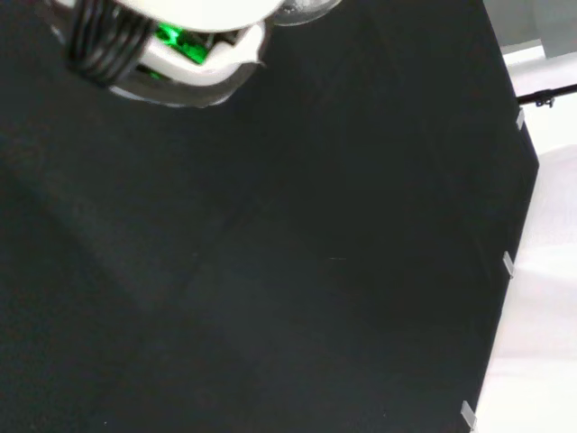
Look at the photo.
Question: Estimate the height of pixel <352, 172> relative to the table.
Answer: It's 0.0cm up.

